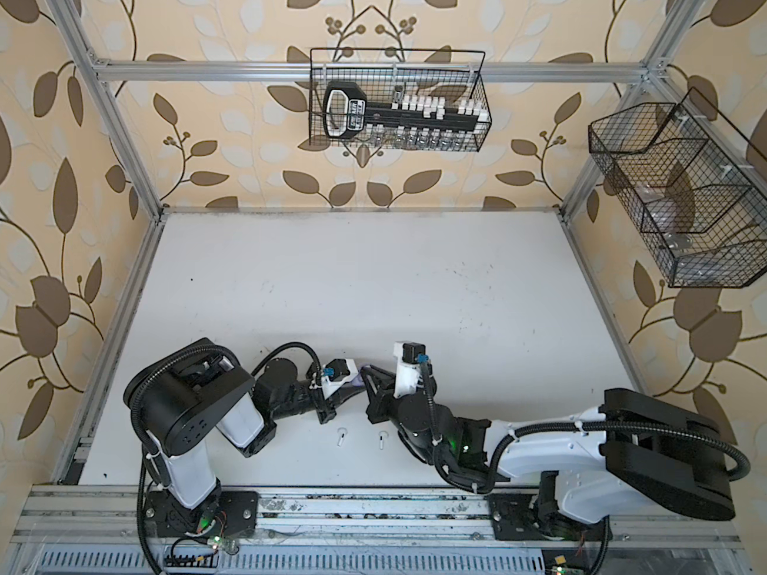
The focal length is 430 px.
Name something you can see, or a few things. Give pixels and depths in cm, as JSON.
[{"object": "black tool with white pieces", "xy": [348, 111], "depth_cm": 84.7}]
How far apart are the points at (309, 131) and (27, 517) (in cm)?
86.8
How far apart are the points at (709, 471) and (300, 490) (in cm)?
59.7
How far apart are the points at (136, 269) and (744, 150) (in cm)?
131.4
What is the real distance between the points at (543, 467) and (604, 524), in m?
0.35
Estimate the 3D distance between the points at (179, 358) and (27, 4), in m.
0.74
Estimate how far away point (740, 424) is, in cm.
74.1
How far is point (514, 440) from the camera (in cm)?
56.7
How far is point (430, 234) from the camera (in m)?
1.19
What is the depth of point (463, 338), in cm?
98.1
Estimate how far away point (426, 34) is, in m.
0.88
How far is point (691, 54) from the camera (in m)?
0.87
